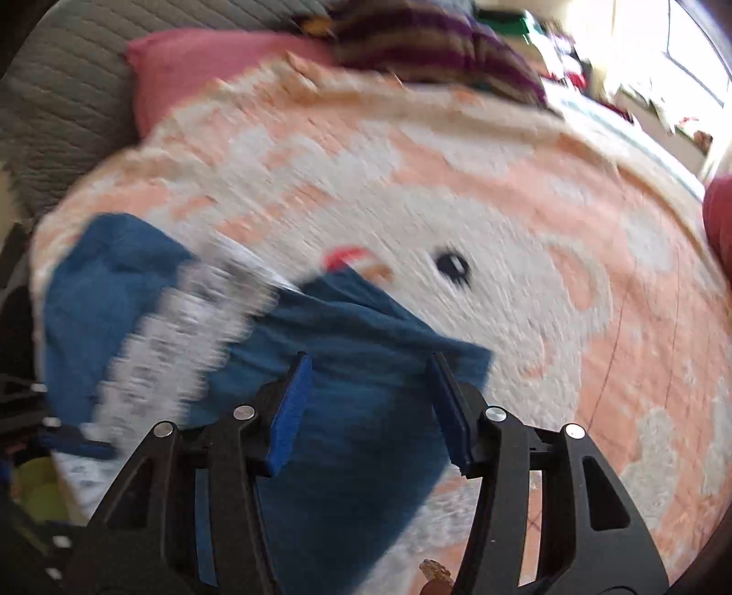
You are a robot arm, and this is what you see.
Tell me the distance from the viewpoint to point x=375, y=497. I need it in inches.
3.5 inches
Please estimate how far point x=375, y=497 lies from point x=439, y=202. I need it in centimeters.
23.2 centimeters
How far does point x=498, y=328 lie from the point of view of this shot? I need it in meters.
0.165 meters
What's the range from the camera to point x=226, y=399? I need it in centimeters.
11.6 centimeters
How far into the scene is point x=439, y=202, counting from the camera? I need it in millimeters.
242 millimeters
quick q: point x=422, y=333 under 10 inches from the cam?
yep
